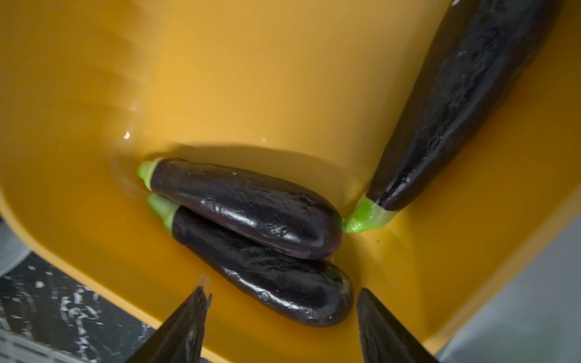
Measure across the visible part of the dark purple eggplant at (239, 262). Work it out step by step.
True size ≈ 12.6 cm
Opposite edges: (172, 236), (351, 307)
Size in pixels = √((351 - 172)² + (307 - 236)²) = 193 px
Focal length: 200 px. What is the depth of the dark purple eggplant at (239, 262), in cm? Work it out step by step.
Distance = focal length × true size / size in pixels = 200 × 12.6 / 193 = 13.1 cm
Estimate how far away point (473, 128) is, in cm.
9.9
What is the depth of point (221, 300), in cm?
12.8
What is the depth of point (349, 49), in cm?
12.8
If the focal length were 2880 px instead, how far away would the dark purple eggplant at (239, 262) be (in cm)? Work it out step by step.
Distance = focal length × true size / size in pixels = 2880 × 12.6 / 193 = 188.0 cm
